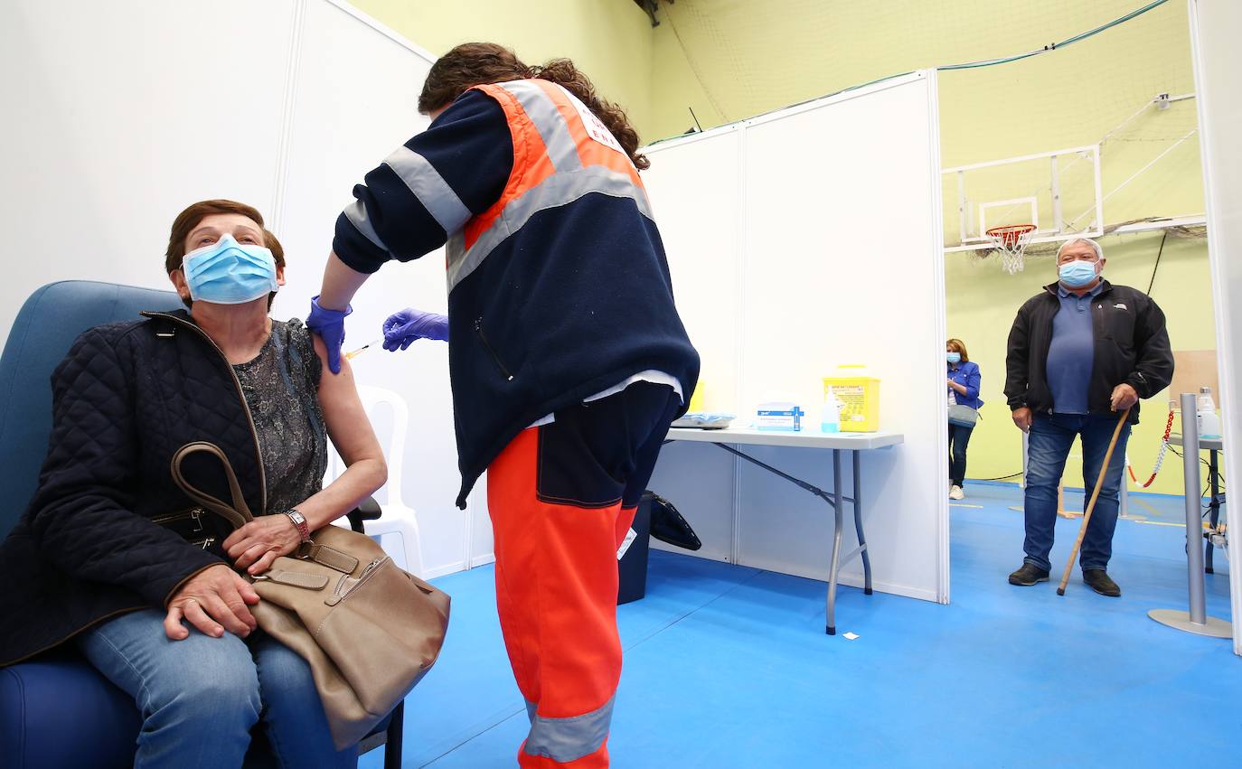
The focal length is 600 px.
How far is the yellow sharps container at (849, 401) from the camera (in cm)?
253.3
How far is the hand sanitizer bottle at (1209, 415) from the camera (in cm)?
259.5
